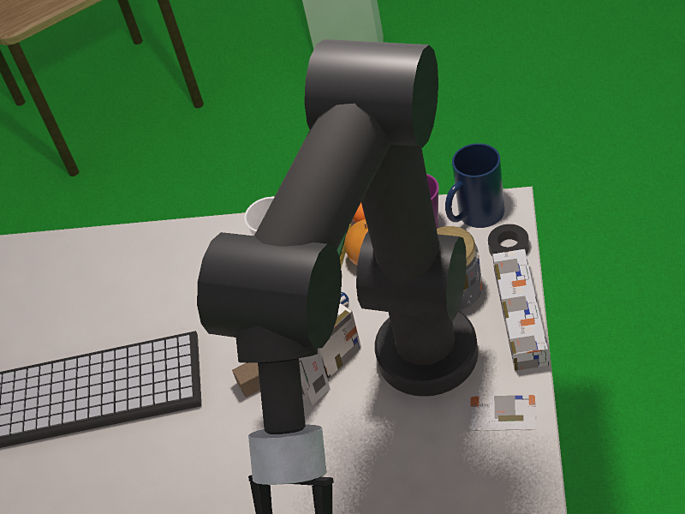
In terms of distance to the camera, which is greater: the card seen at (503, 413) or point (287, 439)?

That would be the card seen at (503, 413).

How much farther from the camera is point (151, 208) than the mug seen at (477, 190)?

That's about 1.17 metres.

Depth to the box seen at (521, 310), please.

Maybe 1.59 metres.

